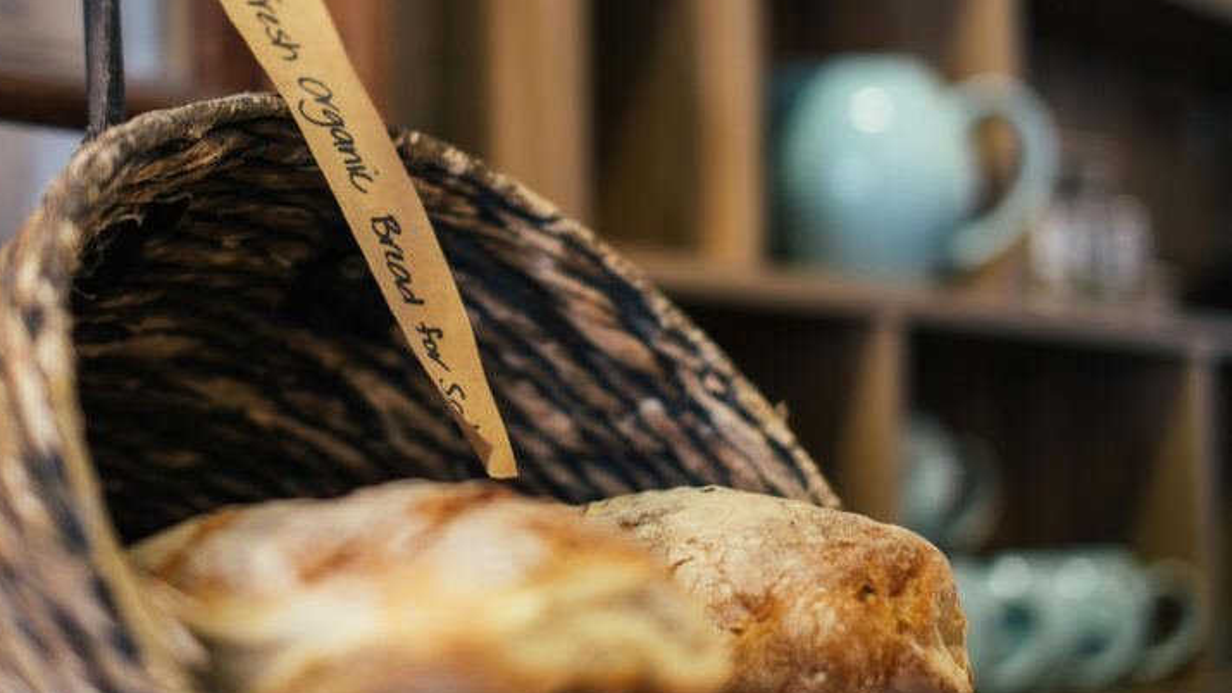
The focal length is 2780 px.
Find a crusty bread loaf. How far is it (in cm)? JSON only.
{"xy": [805, 599], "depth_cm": 82.8}
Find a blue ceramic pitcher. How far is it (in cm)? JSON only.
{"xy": [900, 166], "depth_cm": 160.8}
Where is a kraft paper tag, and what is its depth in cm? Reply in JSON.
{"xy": [355, 166], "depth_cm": 84.4}
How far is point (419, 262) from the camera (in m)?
0.853
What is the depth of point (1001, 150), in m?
1.743
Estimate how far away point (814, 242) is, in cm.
162.0
